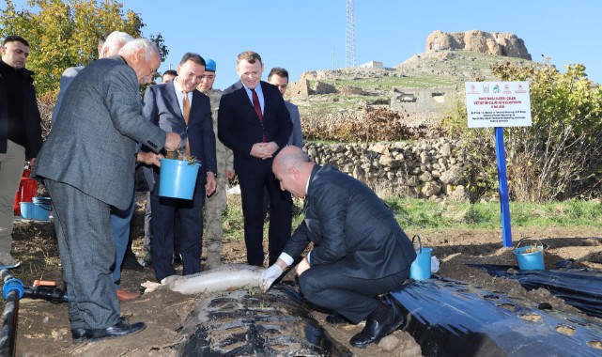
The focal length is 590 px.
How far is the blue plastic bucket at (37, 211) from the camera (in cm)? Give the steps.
Edge pixels: (20, 208), (50, 212)
Actual span ≈ 33.4 cm
Span in pixels = √((50 − 20)² + (212 − 208)²) = 30 px
Depth = focal length × actual span / span in pixels = 590 × 33.4 / 30 = 656.9 cm
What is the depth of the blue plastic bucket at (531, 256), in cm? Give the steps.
Edge pixels: (513, 254), (543, 254)
Actual span ≈ 25.2 cm
Span in pixels = 543 − 513 = 30 px
Depth = focal length × actual span / span in pixels = 590 × 25.2 / 30 = 495.6 cm
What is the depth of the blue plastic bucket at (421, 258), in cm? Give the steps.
Edge pixels: (419, 235), (417, 280)
Actual span ≈ 32.5 cm
Span in pixels = √((419 − 417)² + (280 − 235)²) = 45 px
Depth = focal length × actual span / span in pixels = 590 × 32.5 / 45 = 426.1 cm
